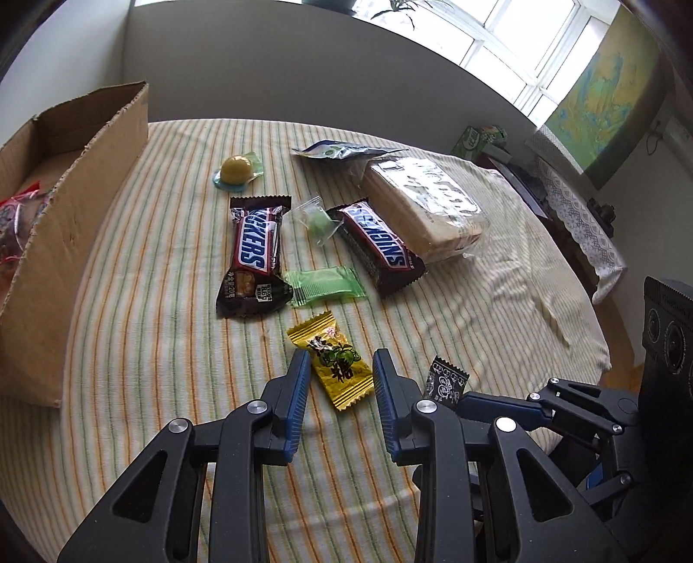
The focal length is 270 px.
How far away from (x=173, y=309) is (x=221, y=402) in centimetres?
5.3

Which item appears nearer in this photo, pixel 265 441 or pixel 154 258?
pixel 265 441

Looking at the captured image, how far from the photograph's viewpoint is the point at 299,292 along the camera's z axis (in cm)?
14.9

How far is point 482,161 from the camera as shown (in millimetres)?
769

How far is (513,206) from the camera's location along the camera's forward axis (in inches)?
14.26

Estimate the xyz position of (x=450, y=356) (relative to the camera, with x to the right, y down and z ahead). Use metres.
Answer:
(0.071, 0.045, 0.160)

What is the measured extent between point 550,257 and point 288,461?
1.414 feet

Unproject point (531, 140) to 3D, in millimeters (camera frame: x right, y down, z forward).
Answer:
(865, -672, 846)

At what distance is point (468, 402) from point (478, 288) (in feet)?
0.368

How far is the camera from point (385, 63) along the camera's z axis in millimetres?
533

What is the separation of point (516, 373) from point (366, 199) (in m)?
0.182

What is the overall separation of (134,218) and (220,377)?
126 mm

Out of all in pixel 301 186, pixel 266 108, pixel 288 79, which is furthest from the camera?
pixel 266 108

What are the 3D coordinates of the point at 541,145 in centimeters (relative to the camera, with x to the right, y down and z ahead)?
(95.4, -68.0, 86.9)

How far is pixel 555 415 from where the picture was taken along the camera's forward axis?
0.333 feet

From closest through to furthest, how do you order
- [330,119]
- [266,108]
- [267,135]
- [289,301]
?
[289,301] → [267,135] → [266,108] → [330,119]

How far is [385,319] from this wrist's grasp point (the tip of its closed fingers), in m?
0.042

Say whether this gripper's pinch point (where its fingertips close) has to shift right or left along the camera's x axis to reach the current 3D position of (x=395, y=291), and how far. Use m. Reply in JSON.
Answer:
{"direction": "right", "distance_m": 0.034}

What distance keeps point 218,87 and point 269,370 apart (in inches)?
27.51

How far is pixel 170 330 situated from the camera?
0.364 feet

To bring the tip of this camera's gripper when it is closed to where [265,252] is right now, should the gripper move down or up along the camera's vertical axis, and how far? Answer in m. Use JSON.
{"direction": "up", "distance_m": 0.054}

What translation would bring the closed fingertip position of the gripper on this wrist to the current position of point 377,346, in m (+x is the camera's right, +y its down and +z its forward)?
(0.020, -0.002, 0.016)

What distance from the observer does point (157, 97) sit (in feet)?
1.366

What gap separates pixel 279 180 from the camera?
20.3cm

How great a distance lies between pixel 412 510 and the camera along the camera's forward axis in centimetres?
9.7

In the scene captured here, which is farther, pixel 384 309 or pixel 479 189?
pixel 479 189

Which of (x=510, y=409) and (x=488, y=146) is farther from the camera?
(x=488, y=146)
